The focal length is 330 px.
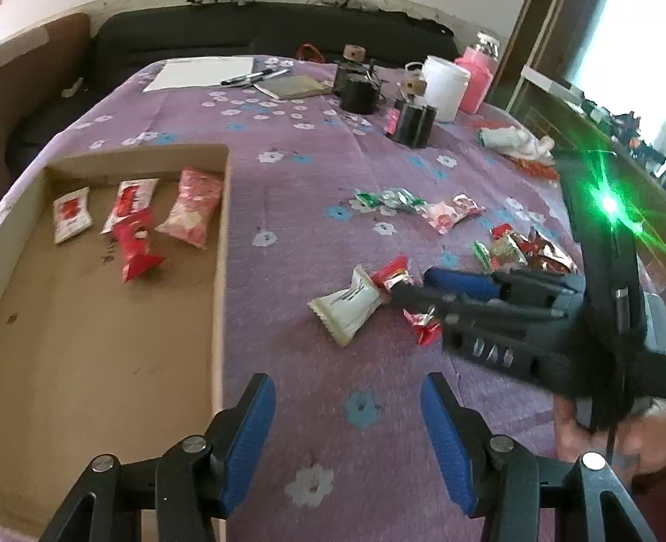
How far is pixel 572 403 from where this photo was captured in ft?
0.45

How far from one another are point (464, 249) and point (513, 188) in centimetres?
18.9

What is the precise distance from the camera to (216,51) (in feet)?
3.76

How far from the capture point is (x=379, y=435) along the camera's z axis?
0.539 feet

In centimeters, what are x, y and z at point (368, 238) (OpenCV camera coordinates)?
(2.9, -2.7, 27.2)

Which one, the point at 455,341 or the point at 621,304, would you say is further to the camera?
the point at 455,341

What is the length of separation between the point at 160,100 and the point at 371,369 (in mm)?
480

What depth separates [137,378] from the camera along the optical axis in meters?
0.16

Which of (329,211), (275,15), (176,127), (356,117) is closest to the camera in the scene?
(329,211)

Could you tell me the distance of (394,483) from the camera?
0.479 ft

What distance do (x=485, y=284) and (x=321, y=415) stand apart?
136 millimetres

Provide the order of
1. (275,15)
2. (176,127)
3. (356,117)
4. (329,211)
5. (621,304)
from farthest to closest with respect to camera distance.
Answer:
(275,15), (356,117), (176,127), (329,211), (621,304)

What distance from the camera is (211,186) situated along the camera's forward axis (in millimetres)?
263

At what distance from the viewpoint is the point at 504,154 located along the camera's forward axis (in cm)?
45.2

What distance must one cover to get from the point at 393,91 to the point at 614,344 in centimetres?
50.3

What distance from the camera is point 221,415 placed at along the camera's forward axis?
8.9cm

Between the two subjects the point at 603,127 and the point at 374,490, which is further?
the point at 603,127

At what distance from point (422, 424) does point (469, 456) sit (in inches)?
4.42

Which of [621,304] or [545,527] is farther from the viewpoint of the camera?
[545,527]

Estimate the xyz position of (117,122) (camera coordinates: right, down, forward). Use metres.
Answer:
(-0.289, -0.203, 0.341)

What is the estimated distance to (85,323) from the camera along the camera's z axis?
0.551 ft

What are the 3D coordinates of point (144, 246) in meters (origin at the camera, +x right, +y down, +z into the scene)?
(-0.126, -0.018, 0.195)

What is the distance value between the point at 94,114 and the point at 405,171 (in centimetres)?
45.2
